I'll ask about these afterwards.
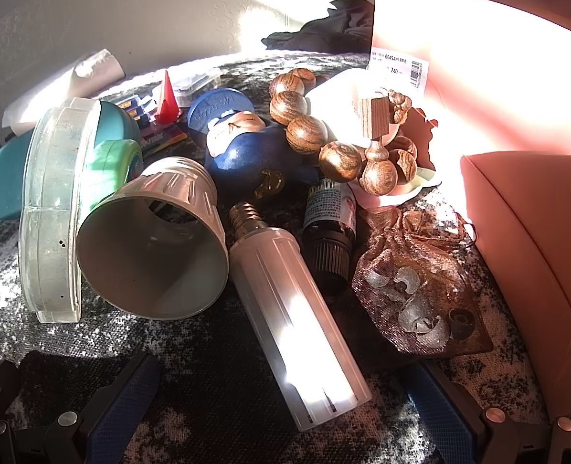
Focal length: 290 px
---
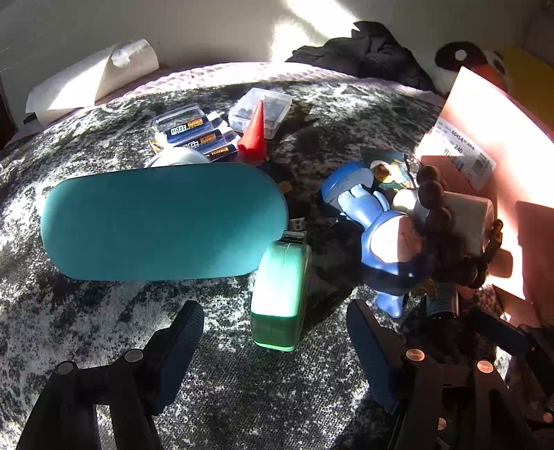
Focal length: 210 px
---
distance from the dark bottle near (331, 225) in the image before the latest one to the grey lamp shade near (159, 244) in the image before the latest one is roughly 8.0 cm
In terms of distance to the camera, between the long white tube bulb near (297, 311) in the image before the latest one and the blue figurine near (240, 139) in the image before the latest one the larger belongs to the blue figurine.
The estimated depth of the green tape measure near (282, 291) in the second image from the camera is 9.5 cm.
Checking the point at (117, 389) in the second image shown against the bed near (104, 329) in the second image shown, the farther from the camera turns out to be the bed near (104, 329) in the second image shown.
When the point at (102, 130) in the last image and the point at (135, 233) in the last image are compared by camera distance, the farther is the point at (102, 130) in the last image.
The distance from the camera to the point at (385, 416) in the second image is 10.5 cm.
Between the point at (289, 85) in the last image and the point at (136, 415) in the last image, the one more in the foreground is the point at (136, 415) in the last image.
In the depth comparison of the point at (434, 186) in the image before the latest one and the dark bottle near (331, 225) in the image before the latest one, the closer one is the dark bottle near (331, 225) in the image before the latest one.
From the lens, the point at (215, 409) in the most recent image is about 10.3 cm away.
